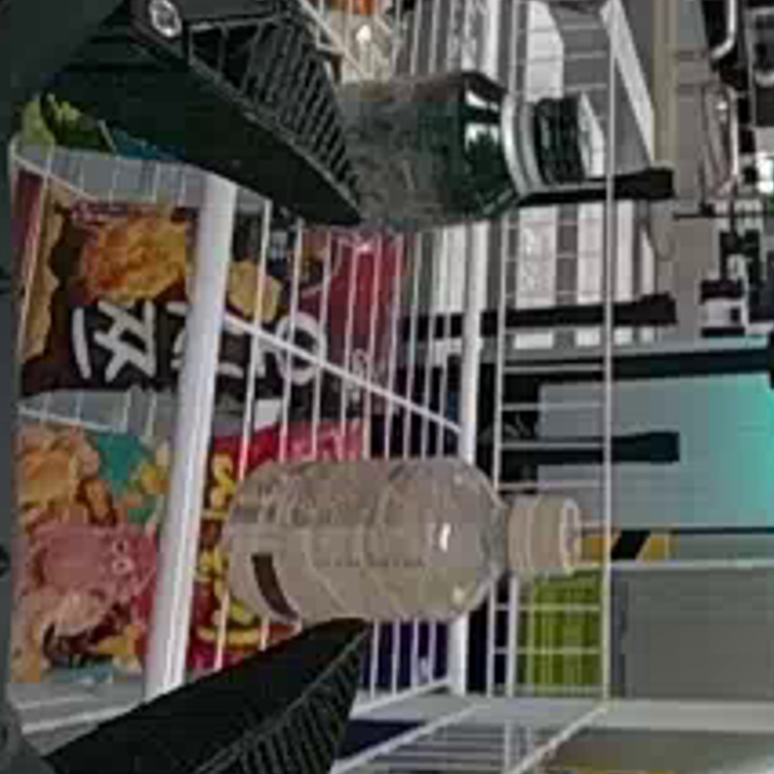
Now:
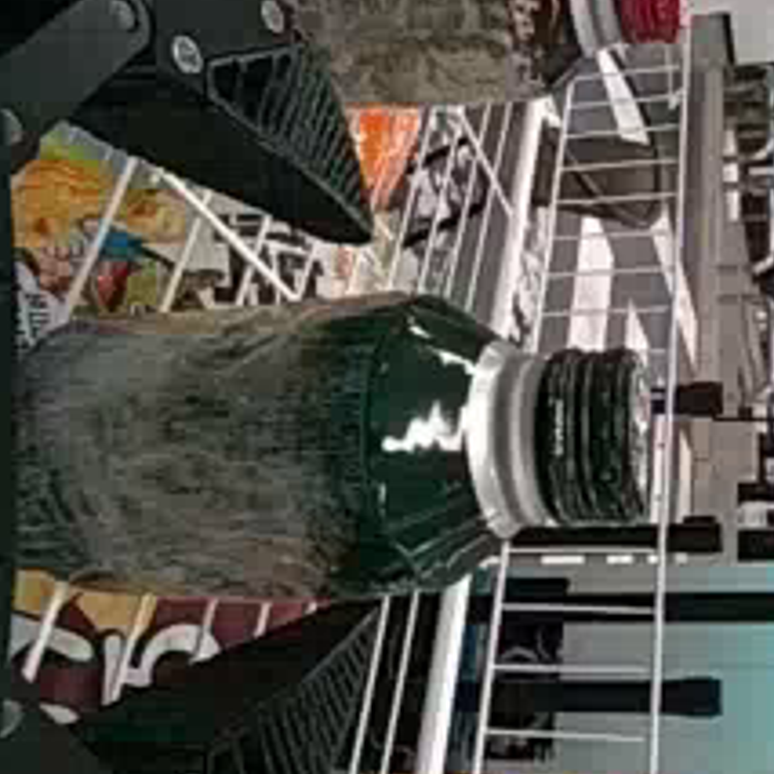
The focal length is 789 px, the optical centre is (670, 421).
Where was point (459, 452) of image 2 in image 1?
[497, 137]
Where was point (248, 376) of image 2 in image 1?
[394, 102]
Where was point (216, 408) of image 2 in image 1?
[381, 118]
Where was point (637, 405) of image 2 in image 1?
[579, 115]
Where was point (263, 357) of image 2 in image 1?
[399, 93]
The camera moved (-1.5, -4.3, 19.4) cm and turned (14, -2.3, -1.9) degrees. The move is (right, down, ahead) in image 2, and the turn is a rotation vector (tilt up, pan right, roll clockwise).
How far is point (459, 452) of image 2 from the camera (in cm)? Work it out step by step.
Match in image 1: (497, 137)
Lens distortion: small
Corrected for the turn = (497, 137) rotated by (-14, 2.3, 1.9) degrees = (544, 338)
Disparity in y = 338 - 452 = -114 px
Pixels from centre = 338 - 421 = -83 px
Depth = (focal length * move down - pixels from centre * move ahead) / disparity = (789 * (-4.3) - (-83) * 19.4) / (-114) = (-3392.7 - (-1610.2)) / (-114) = -1782.5 / (-114) = 15.6 cm
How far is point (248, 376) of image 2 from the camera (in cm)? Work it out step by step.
Match in image 1: (394, 102)
Lens distortion: small
Corrected for the turn = (394, 102) rotated by (-14, 2.3, 1.9) degrees = (452, 305)
Disparity in x = 452 - 248 = 204 px
Pixels from centre = 452 - 670 = -218 px
Depth = (focal length * move right - pixels from centre * move ahead) / disparity = (789 * (-1.5) - (-218) * 19.4) / 204 = (-1183.5 - (-4229.2)) / 204 = 3045.7 / 204 = 14.9 cm
